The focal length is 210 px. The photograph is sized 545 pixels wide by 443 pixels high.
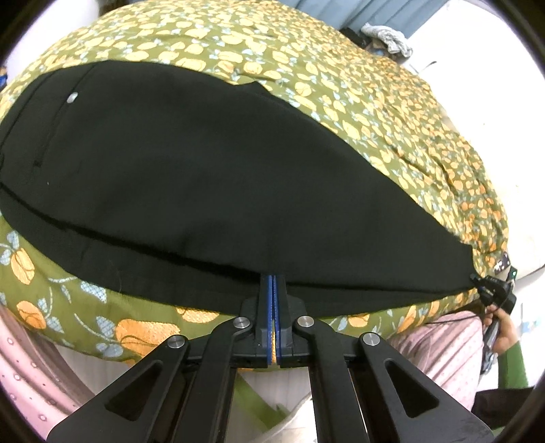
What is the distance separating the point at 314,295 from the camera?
0.542 ft

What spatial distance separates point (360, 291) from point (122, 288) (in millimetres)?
202

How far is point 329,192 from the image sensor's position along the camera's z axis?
194 millimetres

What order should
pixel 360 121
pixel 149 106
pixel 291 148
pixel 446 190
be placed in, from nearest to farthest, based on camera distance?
pixel 149 106 → pixel 291 148 → pixel 360 121 → pixel 446 190

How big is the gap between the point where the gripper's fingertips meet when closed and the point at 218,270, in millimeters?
36

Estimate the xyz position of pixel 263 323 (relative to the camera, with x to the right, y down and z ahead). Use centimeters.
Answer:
(-0.3, 3.9, 7.7)

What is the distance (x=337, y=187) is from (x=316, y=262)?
8.4cm

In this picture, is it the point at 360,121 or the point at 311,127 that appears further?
the point at 360,121

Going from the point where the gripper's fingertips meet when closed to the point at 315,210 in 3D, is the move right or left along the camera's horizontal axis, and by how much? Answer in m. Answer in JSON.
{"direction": "right", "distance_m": 0.039}

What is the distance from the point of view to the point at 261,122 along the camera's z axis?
18.0 cm

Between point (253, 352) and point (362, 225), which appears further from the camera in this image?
point (362, 225)

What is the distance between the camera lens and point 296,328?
7.3 cm

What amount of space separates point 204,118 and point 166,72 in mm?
64

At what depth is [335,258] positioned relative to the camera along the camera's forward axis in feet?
0.574

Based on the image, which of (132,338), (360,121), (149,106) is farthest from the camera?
(360,121)

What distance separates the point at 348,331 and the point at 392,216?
155 mm

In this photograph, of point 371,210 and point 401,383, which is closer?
point 401,383

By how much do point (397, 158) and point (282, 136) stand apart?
363 mm

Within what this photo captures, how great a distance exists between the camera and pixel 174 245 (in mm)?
123

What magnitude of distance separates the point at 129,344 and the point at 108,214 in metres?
0.087

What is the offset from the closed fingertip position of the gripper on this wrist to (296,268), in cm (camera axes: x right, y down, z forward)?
(2.0, -0.3, 2.3)

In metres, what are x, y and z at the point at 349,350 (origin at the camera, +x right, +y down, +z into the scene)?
(0.029, 0.046, 0.064)

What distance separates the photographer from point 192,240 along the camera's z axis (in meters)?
0.129

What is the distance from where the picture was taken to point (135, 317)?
0.107 m

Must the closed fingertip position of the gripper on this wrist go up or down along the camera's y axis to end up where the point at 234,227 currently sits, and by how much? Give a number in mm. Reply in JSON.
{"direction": "up", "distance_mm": 33}

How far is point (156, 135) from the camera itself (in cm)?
13.0

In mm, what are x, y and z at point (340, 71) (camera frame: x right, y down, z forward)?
(225, -488, 508)
